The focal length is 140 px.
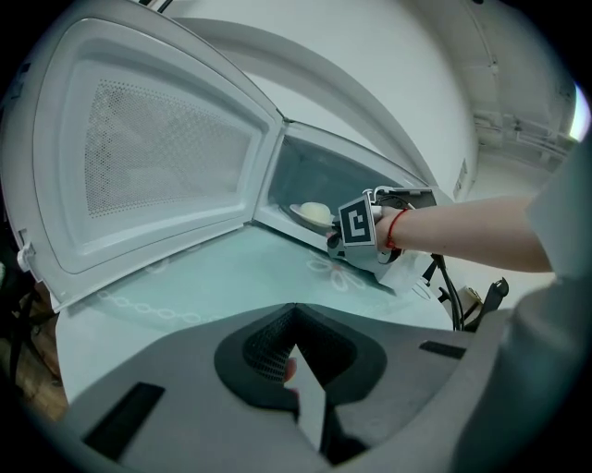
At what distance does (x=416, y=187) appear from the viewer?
0.753 feet

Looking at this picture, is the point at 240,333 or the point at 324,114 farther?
the point at 324,114

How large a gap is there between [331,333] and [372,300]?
9.46 inches

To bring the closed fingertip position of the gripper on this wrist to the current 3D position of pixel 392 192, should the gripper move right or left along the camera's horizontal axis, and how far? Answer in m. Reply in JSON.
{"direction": "right", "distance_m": 0.132}

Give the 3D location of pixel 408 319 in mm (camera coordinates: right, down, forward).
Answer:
(240, 177, 225)

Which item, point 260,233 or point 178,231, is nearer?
point 178,231

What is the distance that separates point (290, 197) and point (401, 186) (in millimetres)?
386

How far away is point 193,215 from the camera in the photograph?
170 mm

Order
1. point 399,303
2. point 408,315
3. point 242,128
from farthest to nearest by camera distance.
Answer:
point 399,303 > point 408,315 > point 242,128

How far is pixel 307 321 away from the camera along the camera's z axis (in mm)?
86

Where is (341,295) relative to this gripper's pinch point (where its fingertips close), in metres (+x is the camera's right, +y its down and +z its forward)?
(0.074, 0.053, 0.124)

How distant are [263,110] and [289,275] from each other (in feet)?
0.901

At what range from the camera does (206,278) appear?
0.162 m

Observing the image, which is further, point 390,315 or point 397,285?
point 397,285

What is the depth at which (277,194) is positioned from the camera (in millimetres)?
446

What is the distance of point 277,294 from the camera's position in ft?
0.620

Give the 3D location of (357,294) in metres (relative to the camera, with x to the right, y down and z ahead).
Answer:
(0.121, 0.115, 0.252)

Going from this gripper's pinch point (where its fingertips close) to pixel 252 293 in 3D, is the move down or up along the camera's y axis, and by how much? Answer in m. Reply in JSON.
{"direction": "down", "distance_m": 0.023}

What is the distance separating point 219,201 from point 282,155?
19.1 centimetres

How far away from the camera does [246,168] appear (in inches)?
9.02

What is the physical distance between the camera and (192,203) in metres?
0.164

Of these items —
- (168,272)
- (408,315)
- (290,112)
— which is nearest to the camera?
(168,272)

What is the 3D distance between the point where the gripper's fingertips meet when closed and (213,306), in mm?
108

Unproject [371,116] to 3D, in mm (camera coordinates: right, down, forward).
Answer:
(484, -772, 669)

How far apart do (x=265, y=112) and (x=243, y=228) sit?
0.768ft

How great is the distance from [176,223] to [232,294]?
4.56 inches

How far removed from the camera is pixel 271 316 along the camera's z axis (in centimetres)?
8.4
